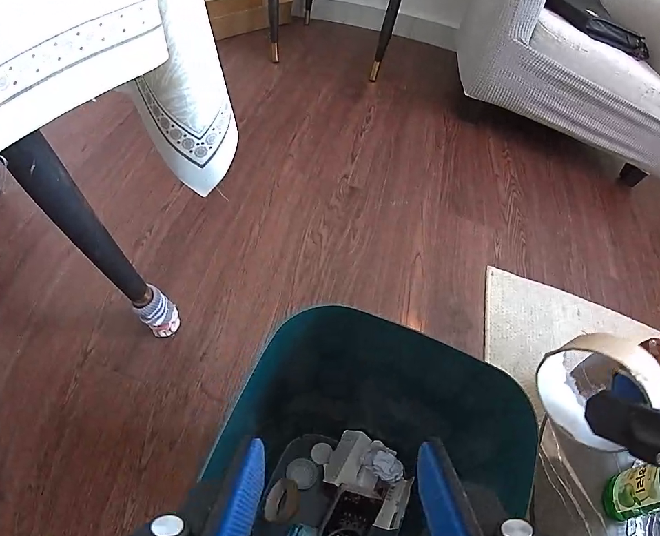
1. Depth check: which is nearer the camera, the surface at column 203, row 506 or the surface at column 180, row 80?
the surface at column 203, row 506
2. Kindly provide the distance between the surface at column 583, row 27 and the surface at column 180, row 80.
1084 mm
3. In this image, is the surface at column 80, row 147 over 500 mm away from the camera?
yes
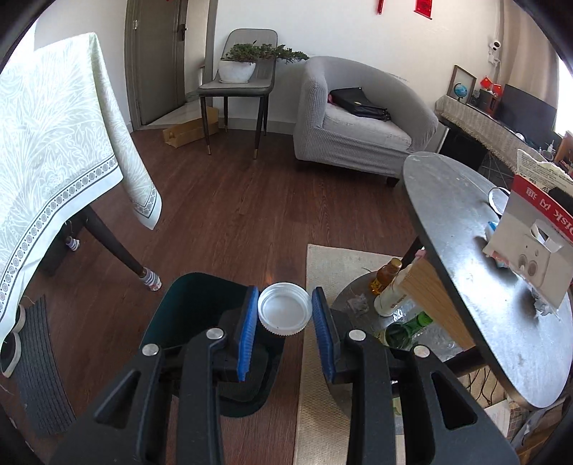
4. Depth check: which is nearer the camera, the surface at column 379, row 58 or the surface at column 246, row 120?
the surface at column 379, row 58
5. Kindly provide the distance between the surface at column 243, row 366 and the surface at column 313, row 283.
665 mm
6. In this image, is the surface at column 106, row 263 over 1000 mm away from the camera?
no
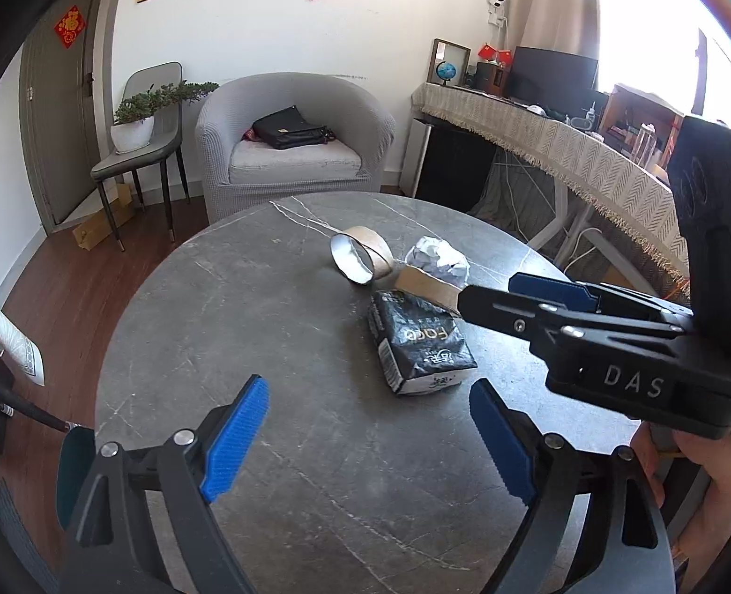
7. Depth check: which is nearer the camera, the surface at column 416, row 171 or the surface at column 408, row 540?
the surface at column 408, row 540
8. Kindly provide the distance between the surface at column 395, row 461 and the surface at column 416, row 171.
1542 mm
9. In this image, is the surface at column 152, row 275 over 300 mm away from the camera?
no
